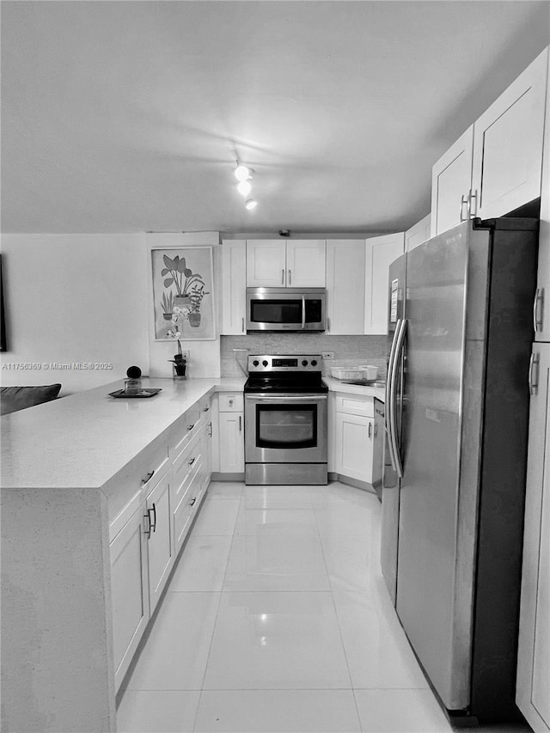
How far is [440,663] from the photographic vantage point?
1.42 meters

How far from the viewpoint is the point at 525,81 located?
1.30 m

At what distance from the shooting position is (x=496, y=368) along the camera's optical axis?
1296 mm

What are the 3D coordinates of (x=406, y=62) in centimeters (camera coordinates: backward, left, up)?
(-144, -48, 110)

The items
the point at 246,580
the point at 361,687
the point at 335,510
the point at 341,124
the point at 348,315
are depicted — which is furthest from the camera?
the point at 348,315

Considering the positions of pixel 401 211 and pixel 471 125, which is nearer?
pixel 471 125

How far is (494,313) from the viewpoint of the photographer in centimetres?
128

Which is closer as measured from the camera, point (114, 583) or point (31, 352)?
point (114, 583)

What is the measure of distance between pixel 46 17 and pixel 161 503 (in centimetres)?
192

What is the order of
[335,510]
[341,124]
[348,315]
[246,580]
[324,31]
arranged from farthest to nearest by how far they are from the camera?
[348,315] > [335,510] > [246,580] > [341,124] > [324,31]

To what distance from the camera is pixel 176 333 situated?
3.86 meters

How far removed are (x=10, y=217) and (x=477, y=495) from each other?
13.1 ft

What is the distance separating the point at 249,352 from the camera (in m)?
4.18

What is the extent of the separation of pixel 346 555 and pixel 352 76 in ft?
8.13

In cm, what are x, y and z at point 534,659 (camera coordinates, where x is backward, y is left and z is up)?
(-125, -81, -92)

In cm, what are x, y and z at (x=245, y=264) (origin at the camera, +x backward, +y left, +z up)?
(-384, 29, 99)

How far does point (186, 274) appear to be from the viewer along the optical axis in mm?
3908

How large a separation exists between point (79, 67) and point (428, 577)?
2.32 metres

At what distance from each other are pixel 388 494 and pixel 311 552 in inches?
29.7

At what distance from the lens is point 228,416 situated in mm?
3637

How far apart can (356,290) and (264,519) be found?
227 centimetres

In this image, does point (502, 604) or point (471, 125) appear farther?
point (471, 125)

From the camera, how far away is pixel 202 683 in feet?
5.09
